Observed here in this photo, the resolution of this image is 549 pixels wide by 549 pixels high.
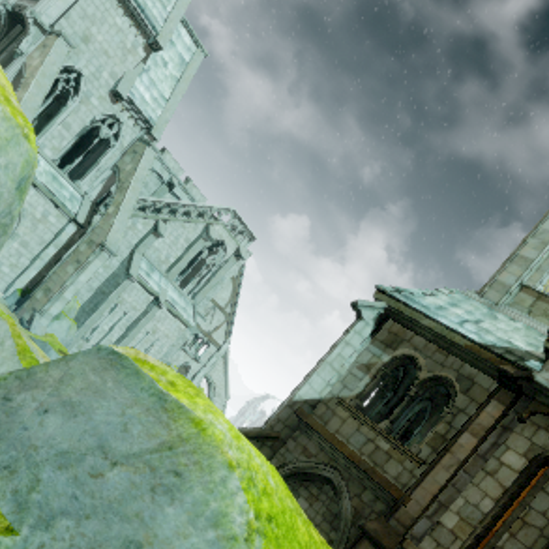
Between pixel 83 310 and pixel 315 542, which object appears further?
pixel 83 310

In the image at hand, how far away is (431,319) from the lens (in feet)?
45.5

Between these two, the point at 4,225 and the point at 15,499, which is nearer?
the point at 15,499

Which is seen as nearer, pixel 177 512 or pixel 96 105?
pixel 177 512

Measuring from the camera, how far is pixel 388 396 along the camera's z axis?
1642cm

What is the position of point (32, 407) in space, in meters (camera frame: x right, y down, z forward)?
(-0.95, 0.53, 2.29)

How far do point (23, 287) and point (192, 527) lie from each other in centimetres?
3339

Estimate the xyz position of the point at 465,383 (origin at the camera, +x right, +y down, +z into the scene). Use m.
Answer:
(4.13, 2.42, 12.96)

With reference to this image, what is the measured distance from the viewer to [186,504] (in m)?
1.96

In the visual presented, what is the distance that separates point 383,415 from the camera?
16.6 meters

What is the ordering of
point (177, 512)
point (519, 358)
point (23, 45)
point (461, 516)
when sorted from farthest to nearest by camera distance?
point (23, 45) → point (519, 358) → point (461, 516) → point (177, 512)

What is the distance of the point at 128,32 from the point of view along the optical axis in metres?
32.3

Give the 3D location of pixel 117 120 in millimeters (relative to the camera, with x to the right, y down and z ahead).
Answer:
(-8660, -8182, 33642)

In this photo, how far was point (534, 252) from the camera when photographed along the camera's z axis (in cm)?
1519

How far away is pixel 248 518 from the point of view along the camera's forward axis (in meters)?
2.01

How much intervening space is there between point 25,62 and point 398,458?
84.9 ft

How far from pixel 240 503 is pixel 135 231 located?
36.8 metres

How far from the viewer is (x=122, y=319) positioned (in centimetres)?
3825

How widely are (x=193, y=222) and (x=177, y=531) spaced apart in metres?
38.6

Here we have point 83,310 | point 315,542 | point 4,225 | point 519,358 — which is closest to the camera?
point 315,542

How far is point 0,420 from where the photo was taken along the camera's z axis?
2270 millimetres

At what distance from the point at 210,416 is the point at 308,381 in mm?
12210

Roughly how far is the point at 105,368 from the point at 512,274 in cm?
1427
